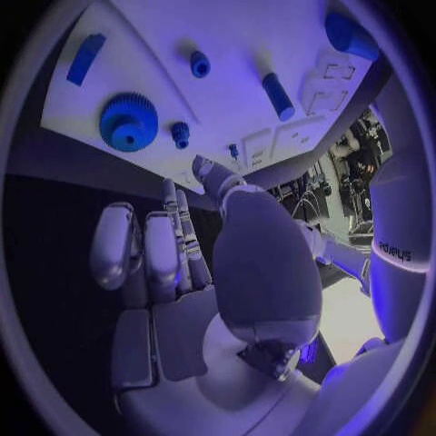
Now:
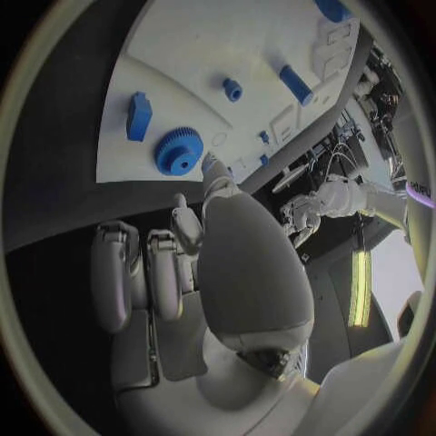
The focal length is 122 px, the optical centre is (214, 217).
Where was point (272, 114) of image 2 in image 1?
[246, 128]
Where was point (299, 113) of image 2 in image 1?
[274, 142]
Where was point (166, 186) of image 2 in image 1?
[113, 163]
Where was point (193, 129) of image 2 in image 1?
[151, 103]
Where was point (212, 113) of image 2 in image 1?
[175, 92]
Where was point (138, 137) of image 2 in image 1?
[77, 79]
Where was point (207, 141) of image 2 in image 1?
[164, 123]
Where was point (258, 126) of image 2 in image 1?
[229, 136]
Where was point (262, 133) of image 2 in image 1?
[232, 147]
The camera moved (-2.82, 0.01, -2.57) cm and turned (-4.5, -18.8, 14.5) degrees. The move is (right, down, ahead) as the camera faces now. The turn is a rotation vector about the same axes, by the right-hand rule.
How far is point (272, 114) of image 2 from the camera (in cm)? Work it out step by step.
Match in image 1: (246, 128)
Lens distortion: too large to triangulate
Depth by eye: about 16.3 cm
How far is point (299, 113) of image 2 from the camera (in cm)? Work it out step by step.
Match in image 1: (274, 142)
Lens distortion: too large to triangulate
Depth by eye: about 17.8 cm
